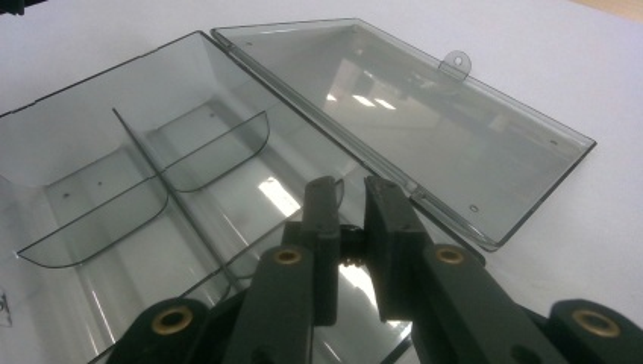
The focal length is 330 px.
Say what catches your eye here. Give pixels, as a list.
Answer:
- thin clear divider [340, 200]

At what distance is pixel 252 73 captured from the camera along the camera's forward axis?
0.512 ft

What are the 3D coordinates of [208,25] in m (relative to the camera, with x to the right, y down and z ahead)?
(-0.095, -0.132, 0.276)

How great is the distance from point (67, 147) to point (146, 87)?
5.2cm

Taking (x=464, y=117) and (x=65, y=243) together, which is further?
(x=464, y=117)

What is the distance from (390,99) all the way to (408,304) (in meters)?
0.160

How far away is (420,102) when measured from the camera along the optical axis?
0.208 meters

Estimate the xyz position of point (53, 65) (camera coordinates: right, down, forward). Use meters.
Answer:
(-0.205, -0.089, 0.251)

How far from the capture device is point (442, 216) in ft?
0.332

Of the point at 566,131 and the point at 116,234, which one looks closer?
the point at 116,234

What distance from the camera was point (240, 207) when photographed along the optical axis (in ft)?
0.545

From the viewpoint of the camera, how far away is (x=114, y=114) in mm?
179

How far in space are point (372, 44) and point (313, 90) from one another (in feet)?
0.222

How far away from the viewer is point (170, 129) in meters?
0.201

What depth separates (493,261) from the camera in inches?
5.68

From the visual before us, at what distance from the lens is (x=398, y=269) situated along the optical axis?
2.89 inches

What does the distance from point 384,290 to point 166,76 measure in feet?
0.562

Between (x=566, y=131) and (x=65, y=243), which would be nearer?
(x=65, y=243)
